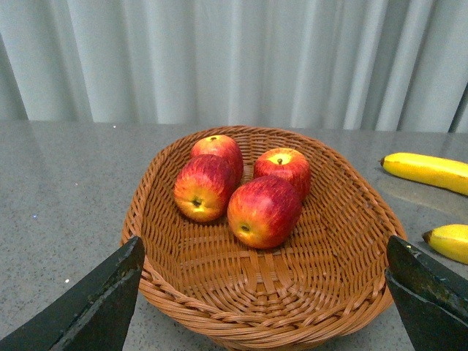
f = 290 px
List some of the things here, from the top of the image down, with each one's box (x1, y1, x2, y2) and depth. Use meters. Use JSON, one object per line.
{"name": "brown wicker basket", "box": [121, 126, 407, 350], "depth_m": 0.260}
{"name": "red apple", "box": [191, 135, 244, 184], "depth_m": 0.361}
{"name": "red apple", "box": [253, 148, 311, 201], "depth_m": 0.331}
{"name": "yellow banana", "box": [380, 152, 468, 195], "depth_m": 0.414}
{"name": "red apple", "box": [173, 154, 235, 222], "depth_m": 0.301}
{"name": "red apple", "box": [227, 176, 302, 249], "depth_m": 0.263}
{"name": "yellow banana", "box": [422, 224, 468, 264], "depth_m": 0.298}

